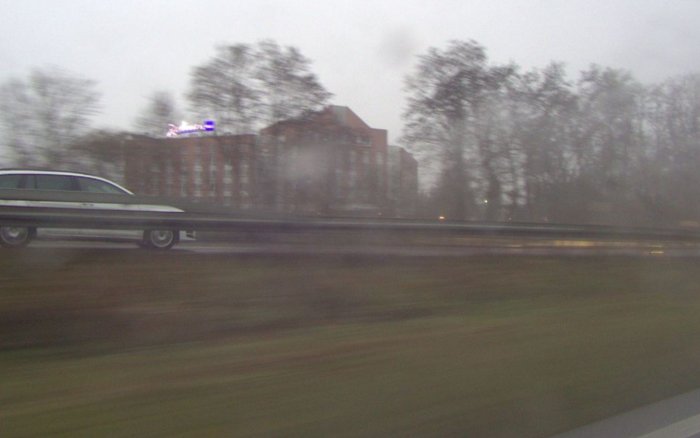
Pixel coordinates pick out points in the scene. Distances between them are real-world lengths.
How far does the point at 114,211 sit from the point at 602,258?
11179 mm

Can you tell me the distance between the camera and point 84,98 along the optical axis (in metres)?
42.1

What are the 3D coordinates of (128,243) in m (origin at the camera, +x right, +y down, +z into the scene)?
(-3.43, 0.36, 7.84)

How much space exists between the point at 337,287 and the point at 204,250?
2218mm

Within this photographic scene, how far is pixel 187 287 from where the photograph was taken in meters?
7.15

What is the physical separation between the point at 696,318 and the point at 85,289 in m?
8.43

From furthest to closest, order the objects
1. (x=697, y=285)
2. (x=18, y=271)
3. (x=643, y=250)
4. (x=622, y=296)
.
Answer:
(x=643, y=250)
(x=697, y=285)
(x=622, y=296)
(x=18, y=271)

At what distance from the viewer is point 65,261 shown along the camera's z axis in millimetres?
6962

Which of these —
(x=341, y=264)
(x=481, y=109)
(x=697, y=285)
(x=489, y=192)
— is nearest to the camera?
(x=341, y=264)

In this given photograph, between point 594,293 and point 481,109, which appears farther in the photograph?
point 481,109

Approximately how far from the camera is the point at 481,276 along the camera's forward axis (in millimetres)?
10350

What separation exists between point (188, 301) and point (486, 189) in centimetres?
5482

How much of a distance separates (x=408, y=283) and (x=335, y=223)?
1.76 meters

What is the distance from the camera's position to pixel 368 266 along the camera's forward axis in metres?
9.51

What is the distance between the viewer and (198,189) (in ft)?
27.0

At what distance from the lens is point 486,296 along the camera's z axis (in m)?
9.57

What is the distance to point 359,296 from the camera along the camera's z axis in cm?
848

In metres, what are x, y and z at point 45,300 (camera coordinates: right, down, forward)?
(-3.75, 0.97, 6.16)

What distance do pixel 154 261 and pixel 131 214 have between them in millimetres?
1019

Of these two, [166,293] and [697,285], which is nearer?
[166,293]

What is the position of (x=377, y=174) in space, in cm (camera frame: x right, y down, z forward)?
(300, -486, 5992)

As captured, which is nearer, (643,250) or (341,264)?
(341,264)

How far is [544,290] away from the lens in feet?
34.9
